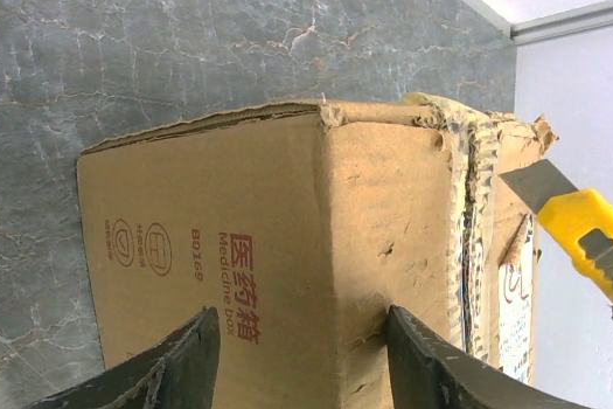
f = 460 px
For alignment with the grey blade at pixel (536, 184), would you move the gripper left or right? The grey blade at pixel (536, 184) is positioned to the gripper's right.
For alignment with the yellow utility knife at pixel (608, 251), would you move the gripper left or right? The yellow utility knife at pixel (608, 251) is positioned to the gripper's right.
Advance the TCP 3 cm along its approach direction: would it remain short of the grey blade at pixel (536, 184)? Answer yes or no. Yes.
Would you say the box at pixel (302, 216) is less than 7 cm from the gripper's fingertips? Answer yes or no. Yes.
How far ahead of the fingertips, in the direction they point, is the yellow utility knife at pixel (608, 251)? The fingertips would draw level with the yellow utility knife at pixel (608, 251) after a forward move of 0.026 m.
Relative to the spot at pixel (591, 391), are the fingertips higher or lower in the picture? In the picture, the fingertips appear higher than the spot at pixel (591, 391).
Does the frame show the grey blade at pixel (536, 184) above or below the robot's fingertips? In the frame, the grey blade at pixel (536, 184) is above the robot's fingertips.
